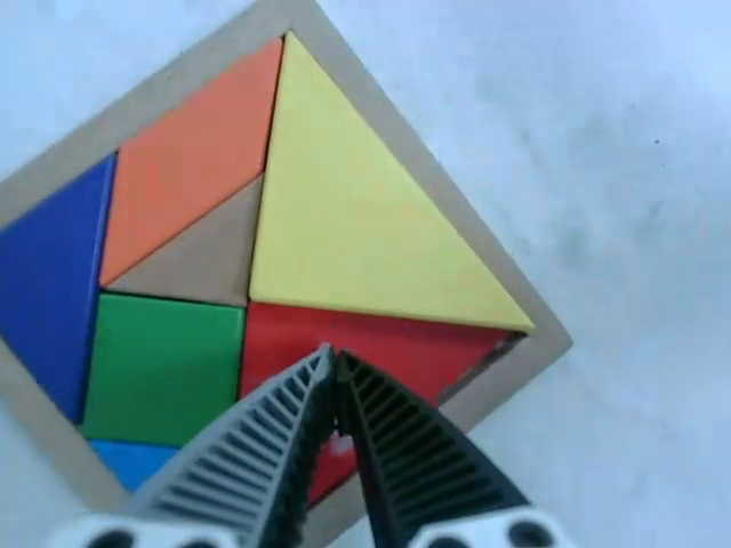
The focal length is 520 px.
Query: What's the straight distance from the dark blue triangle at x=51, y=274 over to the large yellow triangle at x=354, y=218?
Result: Approximately 7.4 centimetres.
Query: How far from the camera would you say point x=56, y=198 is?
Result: It's roughly 12.5 centimetres from the lens.
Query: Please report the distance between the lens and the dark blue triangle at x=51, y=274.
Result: Its depth is about 12.5 centimetres.
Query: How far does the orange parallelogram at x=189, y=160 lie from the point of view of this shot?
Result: Roughly 12.6 centimetres from the viewpoint.
